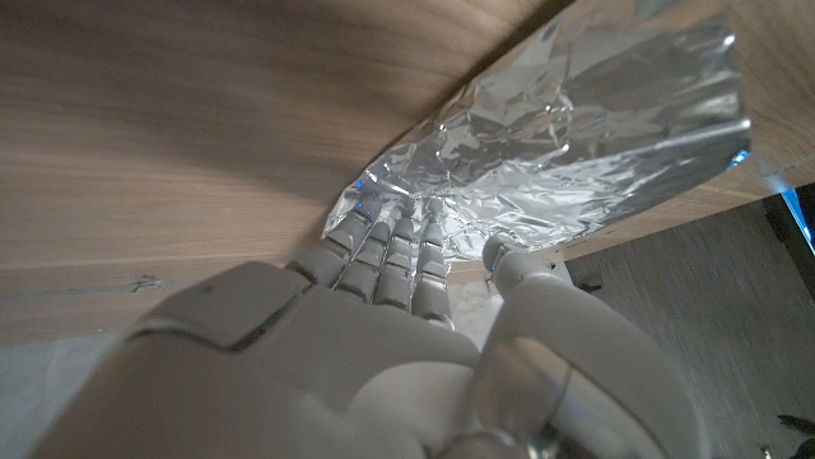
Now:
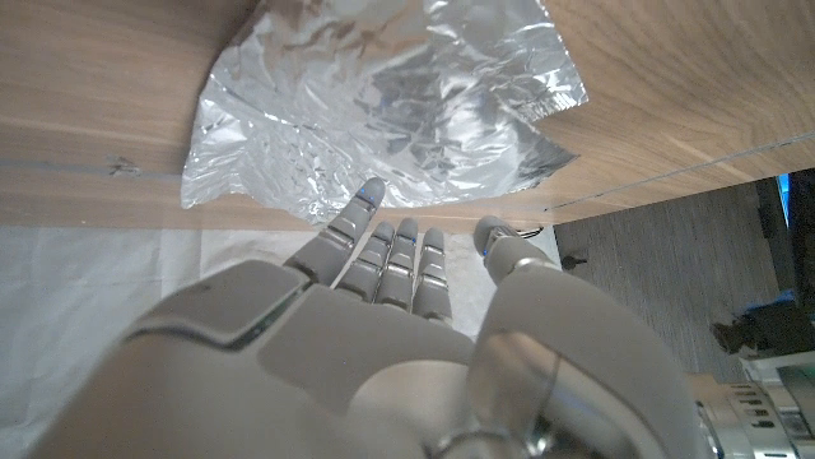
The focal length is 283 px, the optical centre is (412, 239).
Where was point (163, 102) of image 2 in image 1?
[189, 230]
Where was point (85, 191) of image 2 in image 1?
[105, 306]
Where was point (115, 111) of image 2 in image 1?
[142, 244]
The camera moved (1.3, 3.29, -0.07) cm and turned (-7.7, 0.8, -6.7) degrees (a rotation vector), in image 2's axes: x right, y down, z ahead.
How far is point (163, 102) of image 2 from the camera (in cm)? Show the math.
Match in image 1: (189, 230)
Lens distortion: small, but non-square pixels can throw off triangulation
Estimated depth ≈ 17.9 cm
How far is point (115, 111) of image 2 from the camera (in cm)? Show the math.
Match in image 1: (142, 244)
Lens distortion: small, but non-square pixels can throw off triangulation
Estimated depth ≈ 18.1 cm
